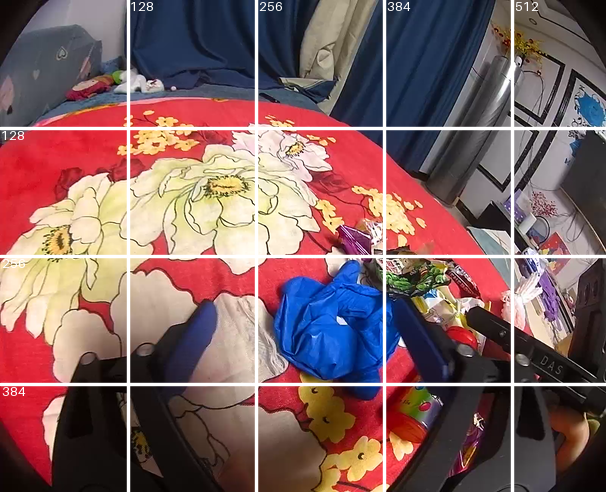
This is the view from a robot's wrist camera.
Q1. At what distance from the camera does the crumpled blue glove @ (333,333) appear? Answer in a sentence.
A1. The crumpled blue glove @ (333,333) has a depth from the camera of 0.109 metres.

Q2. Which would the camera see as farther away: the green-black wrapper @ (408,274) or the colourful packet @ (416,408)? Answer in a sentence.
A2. Of the green-black wrapper @ (408,274) and the colourful packet @ (416,408), the more remote from the camera is the green-black wrapper.

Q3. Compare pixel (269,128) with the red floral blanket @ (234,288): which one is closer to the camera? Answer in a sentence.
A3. Looking at pixel (269,128) and the red floral blanket @ (234,288), the camera sits closer to the red floral blanket @ (234,288).

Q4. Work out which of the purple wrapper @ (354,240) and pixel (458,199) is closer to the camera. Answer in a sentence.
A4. Of the purple wrapper @ (354,240) and pixel (458,199), the one in front from the camera's view is the purple wrapper @ (354,240).

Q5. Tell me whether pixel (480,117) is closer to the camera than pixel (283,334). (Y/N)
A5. N

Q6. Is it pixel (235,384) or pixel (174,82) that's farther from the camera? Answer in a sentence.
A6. Of pixel (235,384) and pixel (174,82), the more remote from the camera is pixel (174,82).

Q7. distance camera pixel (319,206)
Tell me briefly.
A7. The range from the camera to pixel (319,206) is 0.229 metres.

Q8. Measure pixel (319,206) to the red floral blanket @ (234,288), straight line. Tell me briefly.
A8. Pixel (319,206) and the red floral blanket @ (234,288) are 0.131 metres apart.

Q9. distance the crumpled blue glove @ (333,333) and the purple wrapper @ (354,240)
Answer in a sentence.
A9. The crumpled blue glove @ (333,333) and the purple wrapper @ (354,240) are 0.085 metres apart.

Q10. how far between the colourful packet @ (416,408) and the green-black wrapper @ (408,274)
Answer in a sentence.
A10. Measured point to point, the colourful packet @ (416,408) and the green-black wrapper @ (408,274) are 0.093 metres apart.

